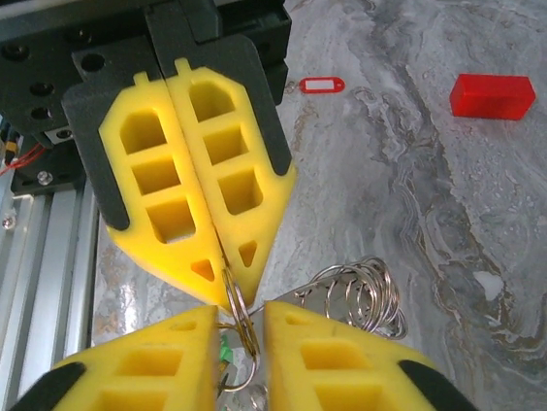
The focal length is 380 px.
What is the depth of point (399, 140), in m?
0.357
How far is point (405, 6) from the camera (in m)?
0.489
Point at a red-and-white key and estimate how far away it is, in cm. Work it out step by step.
Position in the image: (319, 85)
Opposite edges: (300, 85), (344, 85)
Size in pixels = 344 - 300 = 44 px
Physical size ≈ 4.8 cm
Depth = focal length · physical size / size in pixels = 380 · 4.8 / 44 = 41.5 cm
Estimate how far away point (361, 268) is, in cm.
27.2
